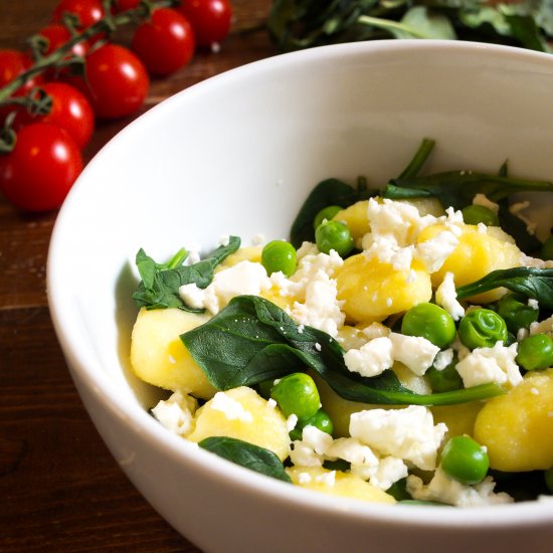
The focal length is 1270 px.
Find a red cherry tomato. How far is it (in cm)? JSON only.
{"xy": [64, 113], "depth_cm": 36.0}
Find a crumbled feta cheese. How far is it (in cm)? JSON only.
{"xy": [455, 491], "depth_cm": 22.9}
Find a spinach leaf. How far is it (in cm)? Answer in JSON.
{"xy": [290, 350], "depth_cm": 24.9}
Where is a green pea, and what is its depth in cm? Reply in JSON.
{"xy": [429, 324], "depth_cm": 24.5}
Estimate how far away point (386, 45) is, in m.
0.280
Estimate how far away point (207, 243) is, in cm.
28.6
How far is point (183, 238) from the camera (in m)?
0.280
